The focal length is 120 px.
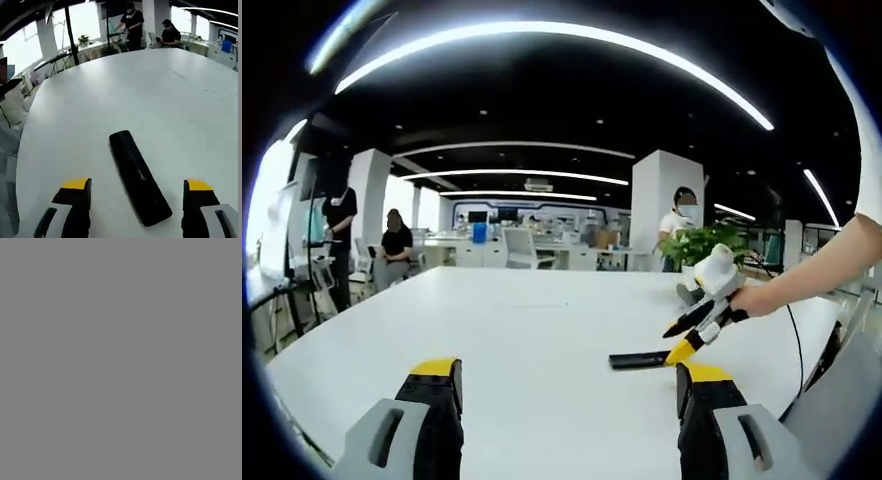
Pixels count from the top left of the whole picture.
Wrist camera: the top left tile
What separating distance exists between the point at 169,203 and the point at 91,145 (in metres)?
0.155

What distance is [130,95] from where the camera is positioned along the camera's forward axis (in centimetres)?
29.9

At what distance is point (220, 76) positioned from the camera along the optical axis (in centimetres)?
35.6

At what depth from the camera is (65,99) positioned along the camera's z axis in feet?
1.143

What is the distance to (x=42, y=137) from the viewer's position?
0.779ft

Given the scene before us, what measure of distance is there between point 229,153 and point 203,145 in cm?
5.6

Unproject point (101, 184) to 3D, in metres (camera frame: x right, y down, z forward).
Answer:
(-0.027, 0.091, 0.146)

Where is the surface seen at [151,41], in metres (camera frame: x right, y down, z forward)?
(0.791, -2.131, 2.573)

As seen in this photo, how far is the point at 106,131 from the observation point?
0.717 feet

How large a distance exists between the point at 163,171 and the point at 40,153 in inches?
9.52

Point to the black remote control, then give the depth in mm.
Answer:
(139, 177), 125 mm

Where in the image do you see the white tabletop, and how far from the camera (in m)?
(190,109), 0.226 m

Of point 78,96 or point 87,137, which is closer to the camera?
point 87,137

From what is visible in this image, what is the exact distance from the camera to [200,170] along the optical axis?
0.422 ft

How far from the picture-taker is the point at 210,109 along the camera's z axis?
215mm

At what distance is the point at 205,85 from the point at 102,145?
36.5 centimetres

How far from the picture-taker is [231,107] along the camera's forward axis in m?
0.207

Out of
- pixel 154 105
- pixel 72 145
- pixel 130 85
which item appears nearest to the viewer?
pixel 72 145

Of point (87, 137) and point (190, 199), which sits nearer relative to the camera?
point (190, 199)
